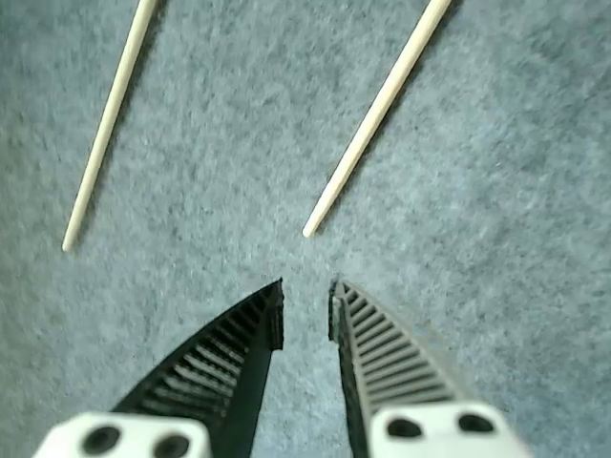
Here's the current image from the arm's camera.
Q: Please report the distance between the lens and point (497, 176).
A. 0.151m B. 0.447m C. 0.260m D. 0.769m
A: A.
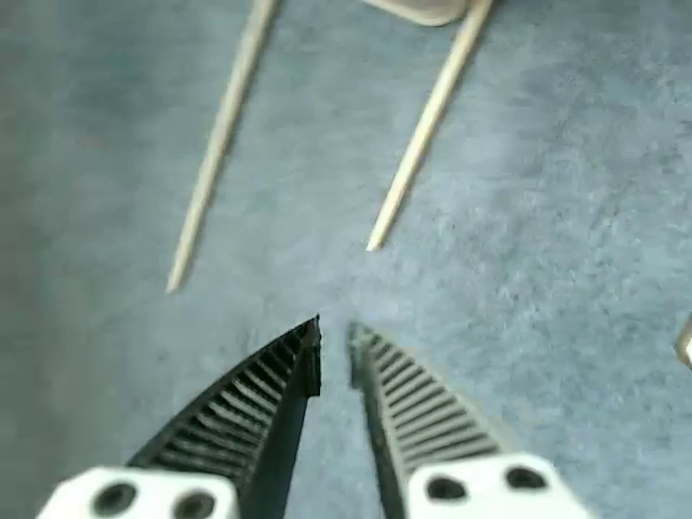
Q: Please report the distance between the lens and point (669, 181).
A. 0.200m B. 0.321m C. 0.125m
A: A.
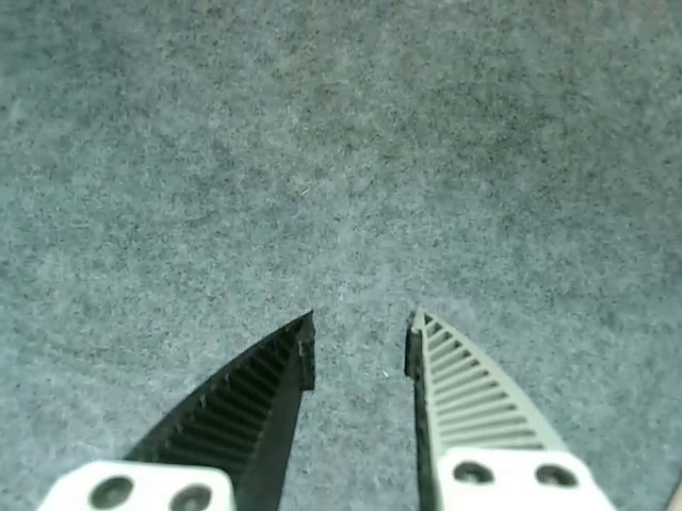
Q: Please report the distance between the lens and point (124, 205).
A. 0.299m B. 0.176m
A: B.
